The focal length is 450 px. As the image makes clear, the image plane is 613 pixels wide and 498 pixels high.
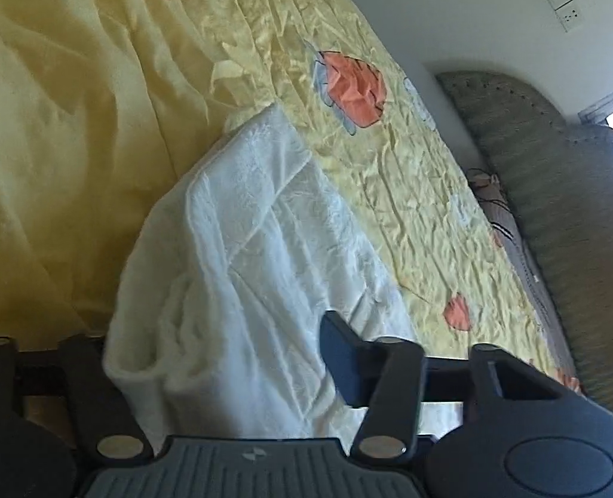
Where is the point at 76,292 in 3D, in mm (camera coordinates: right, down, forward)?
(-73, 15, 130)

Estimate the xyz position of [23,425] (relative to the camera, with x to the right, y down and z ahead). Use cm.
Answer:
(-4.4, 3.0, 5.8)

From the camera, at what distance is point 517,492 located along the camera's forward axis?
54 mm

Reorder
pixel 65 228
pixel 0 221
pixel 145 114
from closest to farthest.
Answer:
pixel 0 221
pixel 65 228
pixel 145 114

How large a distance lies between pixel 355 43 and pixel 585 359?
198.0 cm

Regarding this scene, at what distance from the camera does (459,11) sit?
1259 mm

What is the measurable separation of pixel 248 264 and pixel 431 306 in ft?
0.96

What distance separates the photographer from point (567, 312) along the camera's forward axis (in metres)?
1.70

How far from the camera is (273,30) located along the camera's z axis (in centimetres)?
34.2

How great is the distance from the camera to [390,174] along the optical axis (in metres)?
0.45

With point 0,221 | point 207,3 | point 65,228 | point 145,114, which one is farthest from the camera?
point 207,3

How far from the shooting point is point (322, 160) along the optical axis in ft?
1.07

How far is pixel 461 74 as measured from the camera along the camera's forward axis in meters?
1.34

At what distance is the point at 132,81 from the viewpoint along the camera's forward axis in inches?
7.21

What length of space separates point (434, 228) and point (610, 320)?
172.3 cm

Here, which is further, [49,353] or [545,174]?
[545,174]

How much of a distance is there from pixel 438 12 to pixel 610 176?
86.0 cm

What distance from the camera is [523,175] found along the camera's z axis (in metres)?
1.46

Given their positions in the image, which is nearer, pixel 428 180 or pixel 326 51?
pixel 326 51

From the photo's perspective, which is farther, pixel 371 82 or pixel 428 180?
pixel 428 180

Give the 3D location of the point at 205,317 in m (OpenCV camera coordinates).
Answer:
(-0.026, 0.018, 0.113)

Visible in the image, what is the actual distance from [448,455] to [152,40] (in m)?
0.22

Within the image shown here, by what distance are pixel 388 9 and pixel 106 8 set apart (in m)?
1.37
